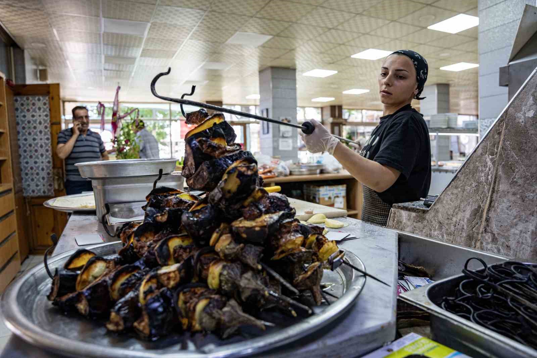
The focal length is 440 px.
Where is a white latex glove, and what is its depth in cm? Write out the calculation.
Location: (319, 139)
Endpoints: (299, 130), (335, 146)
Span in pixels = √((335 − 299)² + (146 − 130)²) = 39 px
Actual span ≈ 13.0 cm
Depth = focal length × actual span / span in pixels = 440 × 13.0 / 39 = 146.7 cm
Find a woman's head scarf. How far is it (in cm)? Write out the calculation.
Location: (418, 68)
Endpoints: (410, 50), (425, 97)
Span in pixels = √((425 − 410)² + (97 − 50)²) = 49 px
Actual span ≈ 16.9 cm
Depth = focal length × actual span / span in pixels = 440 × 16.9 / 49 = 151.8 cm
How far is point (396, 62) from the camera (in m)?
1.490
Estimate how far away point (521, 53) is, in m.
1.343
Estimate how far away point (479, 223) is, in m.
1.045
